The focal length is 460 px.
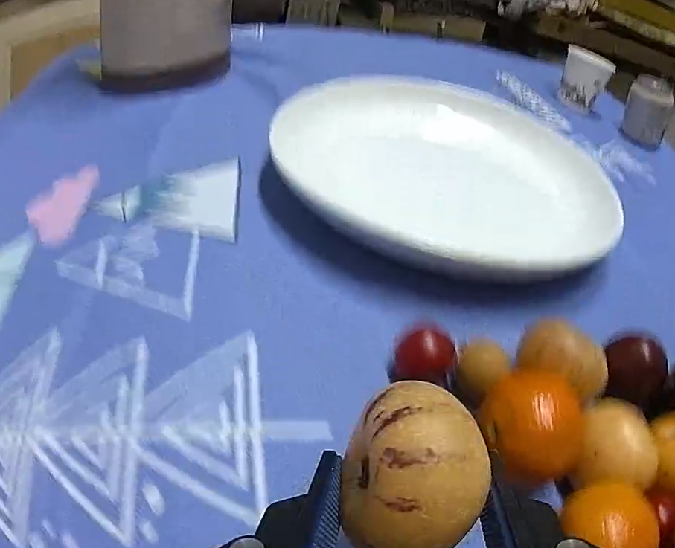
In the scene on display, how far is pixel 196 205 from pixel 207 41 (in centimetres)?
26.3

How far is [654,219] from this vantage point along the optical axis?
0.361 m

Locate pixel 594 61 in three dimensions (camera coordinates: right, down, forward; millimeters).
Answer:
(333, -312, 513)

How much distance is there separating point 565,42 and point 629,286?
1399 mm

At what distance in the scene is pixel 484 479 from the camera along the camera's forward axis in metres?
0.089

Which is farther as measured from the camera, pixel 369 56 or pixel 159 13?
pixel 369 56

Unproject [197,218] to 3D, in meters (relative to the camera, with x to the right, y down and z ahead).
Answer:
(-0.089, -0.037, 0.281)

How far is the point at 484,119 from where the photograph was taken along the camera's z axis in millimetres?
399

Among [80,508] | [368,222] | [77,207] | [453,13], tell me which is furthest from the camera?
[453,13]

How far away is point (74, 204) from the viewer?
0.287 m

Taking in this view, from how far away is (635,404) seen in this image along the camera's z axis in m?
0.186

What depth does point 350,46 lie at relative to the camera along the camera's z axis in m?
0.596

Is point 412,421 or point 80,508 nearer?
point 412,421

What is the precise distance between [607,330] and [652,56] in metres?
1.655

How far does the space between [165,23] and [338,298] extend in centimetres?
36.8

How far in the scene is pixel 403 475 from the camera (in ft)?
0.282

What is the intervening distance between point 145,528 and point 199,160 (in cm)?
26.5

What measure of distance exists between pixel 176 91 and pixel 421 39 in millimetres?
438

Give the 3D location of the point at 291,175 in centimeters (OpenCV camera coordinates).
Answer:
(-2.7, -5.6, 25.7)

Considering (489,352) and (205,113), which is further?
(205,113)

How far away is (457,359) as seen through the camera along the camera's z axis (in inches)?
7.71

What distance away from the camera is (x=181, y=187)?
0.305 meters

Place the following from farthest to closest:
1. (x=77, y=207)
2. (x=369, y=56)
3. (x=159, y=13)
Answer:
(x=369, y=56), (x=159, y=13), (x=77, y=207)
